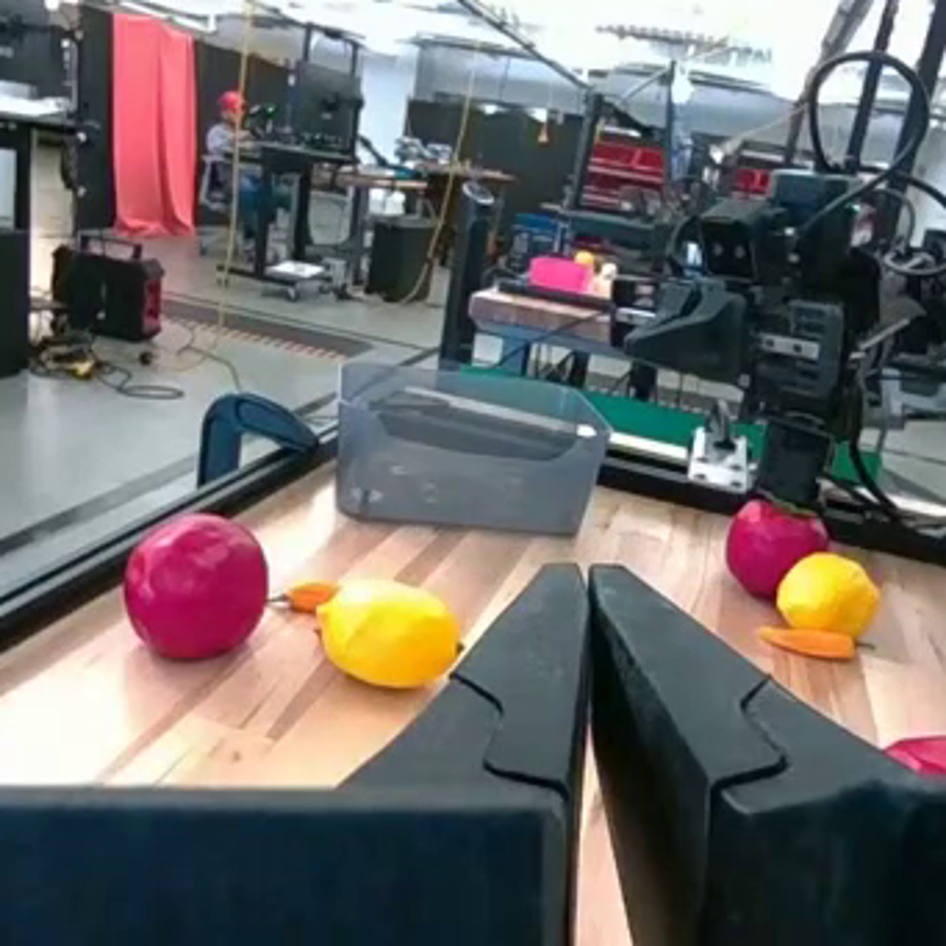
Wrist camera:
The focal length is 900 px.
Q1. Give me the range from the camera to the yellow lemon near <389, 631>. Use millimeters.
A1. Somewhere near 418 mm.

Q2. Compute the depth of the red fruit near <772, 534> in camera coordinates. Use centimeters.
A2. It's 59.1 cm away.

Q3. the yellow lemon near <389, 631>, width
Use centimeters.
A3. 6.5 cm, roughly.

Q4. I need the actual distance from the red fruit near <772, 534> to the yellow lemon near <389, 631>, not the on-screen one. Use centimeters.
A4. Around 28.9 cm.

